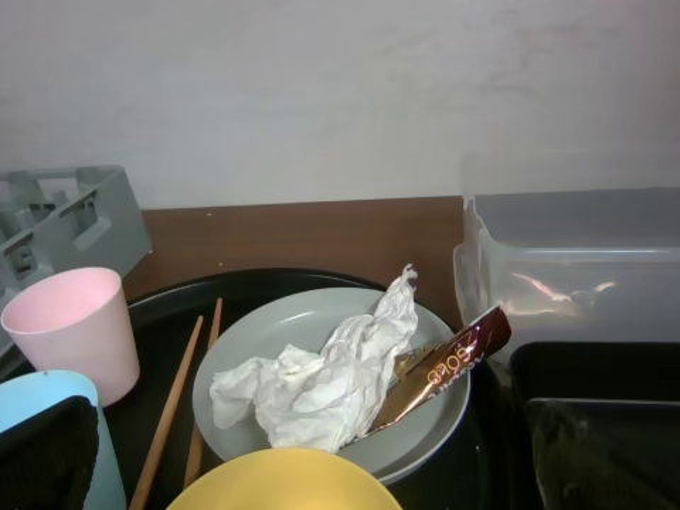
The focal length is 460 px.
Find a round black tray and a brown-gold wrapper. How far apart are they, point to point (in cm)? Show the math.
Round black tray: pixel (461, 479), depth ~ 25.5 cm
Brown-gold wrapper: pixel (479, 340), depth ~ 27.3 cm
Difference across the image ~ 7.6 cm
Depth difference = 27.3 - 25.5 = 1.8 cm
Straight-line distance = sqrt(difference across the image**2 + depth difference**2) = sqrt(7.6**2 + 1.8**2) = 7.8 cm
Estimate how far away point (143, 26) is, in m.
0.55
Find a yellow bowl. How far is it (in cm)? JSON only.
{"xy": [278, 479], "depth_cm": 21.6}
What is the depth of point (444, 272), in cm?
45.1
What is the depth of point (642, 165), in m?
0.55
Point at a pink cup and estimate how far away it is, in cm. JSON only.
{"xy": [54, 335], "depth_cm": 28.1}
